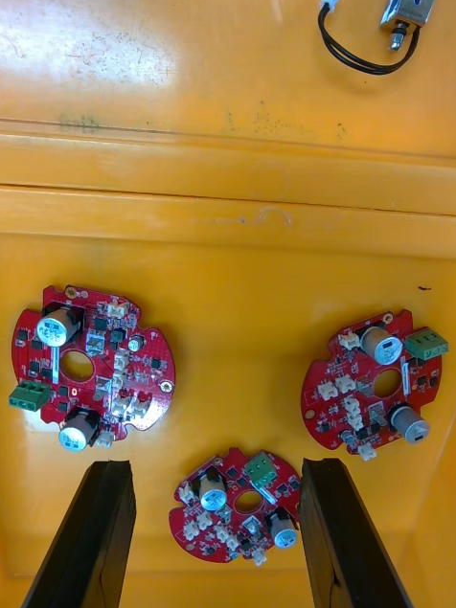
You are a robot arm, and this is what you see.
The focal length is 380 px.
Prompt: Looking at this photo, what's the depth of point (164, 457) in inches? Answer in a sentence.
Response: Point (164, 457) appears at a camera distance of 9.5 inches.

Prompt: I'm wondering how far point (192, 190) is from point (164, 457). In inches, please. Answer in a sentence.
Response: The direct distance between point (164, 457) and point (192, 190) works out to 7.3 inches.

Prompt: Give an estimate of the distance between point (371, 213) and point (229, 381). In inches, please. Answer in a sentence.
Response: A string stretched from point (371, 213) to point (229, 381) would measure 5.2 inches.

